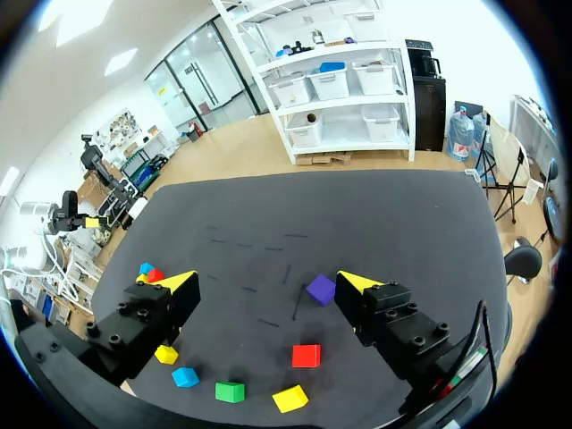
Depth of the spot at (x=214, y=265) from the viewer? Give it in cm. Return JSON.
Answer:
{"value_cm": 36.3}
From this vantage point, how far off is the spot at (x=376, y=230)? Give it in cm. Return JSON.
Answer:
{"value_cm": 28.3}
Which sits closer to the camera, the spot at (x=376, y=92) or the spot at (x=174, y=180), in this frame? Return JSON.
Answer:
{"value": "spot at (x=376, y=92)"}
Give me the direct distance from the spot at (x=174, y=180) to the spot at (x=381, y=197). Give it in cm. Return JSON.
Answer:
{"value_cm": 300.7}
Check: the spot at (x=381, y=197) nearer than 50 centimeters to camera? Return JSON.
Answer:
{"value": true}
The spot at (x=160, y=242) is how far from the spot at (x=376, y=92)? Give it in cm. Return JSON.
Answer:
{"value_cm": 147.6}
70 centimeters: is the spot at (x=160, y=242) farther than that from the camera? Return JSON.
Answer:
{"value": false}
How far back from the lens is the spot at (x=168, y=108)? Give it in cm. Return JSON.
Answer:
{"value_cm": 348.1}
